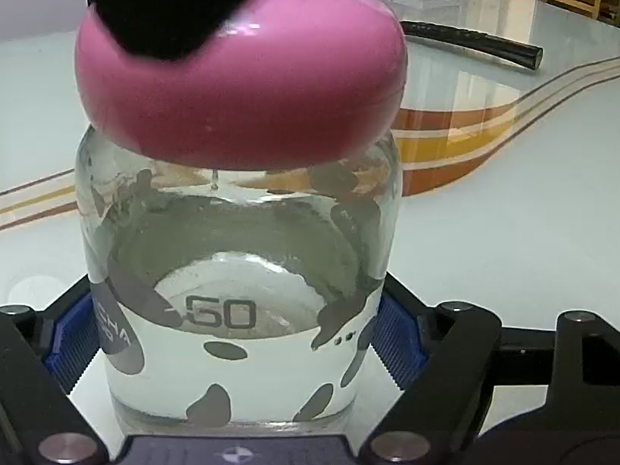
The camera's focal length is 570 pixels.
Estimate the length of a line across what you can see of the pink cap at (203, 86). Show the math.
Physical size ~ 5.2 cm
Edges: (85, 109), (405, 48)
Size in pixels = sqrt((405 - 85)**2 + (109 - 48)**2) = 326 px
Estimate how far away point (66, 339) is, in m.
0.103
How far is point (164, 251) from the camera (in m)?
0.091
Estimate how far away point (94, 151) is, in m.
0.097
